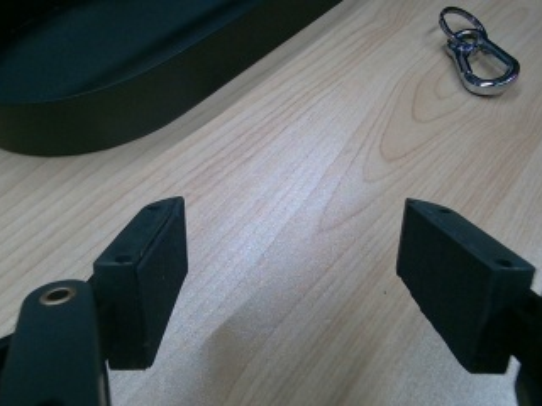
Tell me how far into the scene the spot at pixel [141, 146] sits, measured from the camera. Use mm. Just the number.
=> 169
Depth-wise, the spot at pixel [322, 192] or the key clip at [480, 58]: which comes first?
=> spot at pixel [322, 192]
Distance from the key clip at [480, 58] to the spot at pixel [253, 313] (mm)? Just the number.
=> 177
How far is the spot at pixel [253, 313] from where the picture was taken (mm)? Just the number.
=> 122
